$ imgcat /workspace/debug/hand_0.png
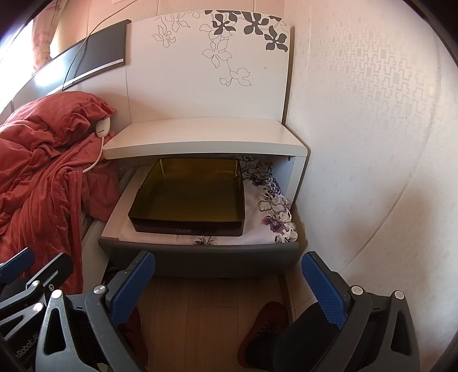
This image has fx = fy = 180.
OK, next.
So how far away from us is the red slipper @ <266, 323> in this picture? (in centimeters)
Approx. 39.5 centimetres

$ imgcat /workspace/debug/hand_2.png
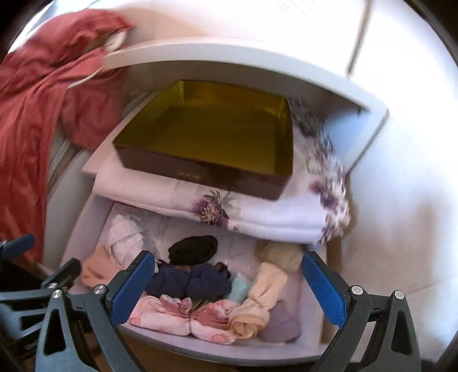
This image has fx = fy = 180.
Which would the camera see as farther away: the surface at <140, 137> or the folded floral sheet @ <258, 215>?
The surface at <140, 137>

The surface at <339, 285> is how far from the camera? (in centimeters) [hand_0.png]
Approx. 6.7 centimetres

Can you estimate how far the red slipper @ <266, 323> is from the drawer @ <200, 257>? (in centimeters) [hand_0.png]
Approx. 27.2 centimetres

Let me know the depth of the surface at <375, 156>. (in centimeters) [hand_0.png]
Approx. 21.4 centimetres

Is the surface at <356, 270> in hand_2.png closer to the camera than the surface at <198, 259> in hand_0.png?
Yes

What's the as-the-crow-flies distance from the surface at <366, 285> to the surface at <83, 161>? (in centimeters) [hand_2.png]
Approx. 66.3 centimetres

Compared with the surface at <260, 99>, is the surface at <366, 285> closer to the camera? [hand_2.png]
Yes

